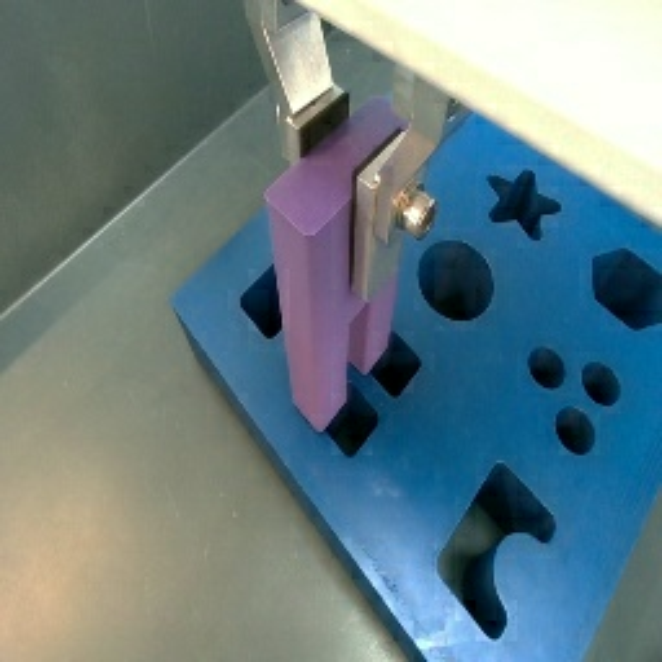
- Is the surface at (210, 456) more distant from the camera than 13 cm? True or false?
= True.
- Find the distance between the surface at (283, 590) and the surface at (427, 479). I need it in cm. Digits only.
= 9.2
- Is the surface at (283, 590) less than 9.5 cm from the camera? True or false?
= False.
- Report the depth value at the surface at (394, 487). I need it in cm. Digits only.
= 18.4
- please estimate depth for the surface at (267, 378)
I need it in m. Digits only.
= 0.207
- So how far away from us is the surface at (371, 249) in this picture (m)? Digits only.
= 0.130
